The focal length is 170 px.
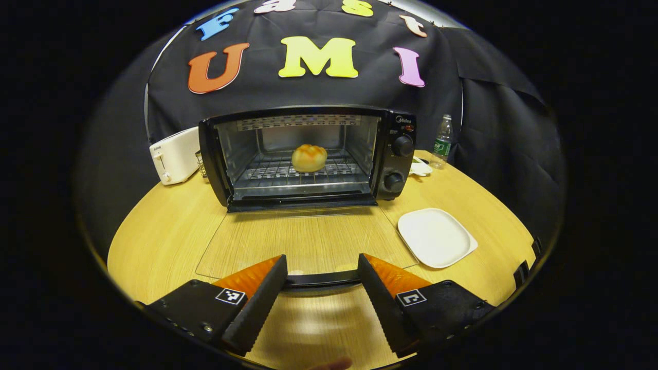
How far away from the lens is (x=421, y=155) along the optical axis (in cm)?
57.9

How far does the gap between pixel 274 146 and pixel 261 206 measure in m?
0.23

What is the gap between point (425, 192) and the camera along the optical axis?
33.5 cm

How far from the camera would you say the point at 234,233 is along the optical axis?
0.745 feet

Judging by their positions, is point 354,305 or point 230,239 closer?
point 354,305

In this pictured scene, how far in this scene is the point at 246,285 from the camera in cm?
8.1

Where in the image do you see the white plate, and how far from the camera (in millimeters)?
[436,237], 214 millimeters

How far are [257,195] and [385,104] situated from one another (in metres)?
0.68

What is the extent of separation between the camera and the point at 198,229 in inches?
8.69

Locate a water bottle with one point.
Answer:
(442, 141)

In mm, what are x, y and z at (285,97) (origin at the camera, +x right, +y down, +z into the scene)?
(-164, -411, 541)

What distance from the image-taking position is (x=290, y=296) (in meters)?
0.15

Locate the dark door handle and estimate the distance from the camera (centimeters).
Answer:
[321,280], 14.2 centimeters

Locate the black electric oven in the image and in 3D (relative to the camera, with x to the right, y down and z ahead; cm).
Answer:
[401,149], at (10.9, -6.6, 21.6)

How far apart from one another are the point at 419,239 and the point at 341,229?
0.416 feet

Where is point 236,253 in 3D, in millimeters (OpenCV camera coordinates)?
(-129, 105, 193)

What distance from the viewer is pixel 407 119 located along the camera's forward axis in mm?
198

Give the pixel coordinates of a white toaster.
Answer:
(175, 154)

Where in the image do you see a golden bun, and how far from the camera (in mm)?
(309, 157), 287 mm

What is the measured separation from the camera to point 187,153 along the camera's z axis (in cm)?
35.9

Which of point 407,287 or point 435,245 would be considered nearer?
point 407,287

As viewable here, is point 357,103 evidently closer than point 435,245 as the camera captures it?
No

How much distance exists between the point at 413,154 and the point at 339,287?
23.8 centimetres
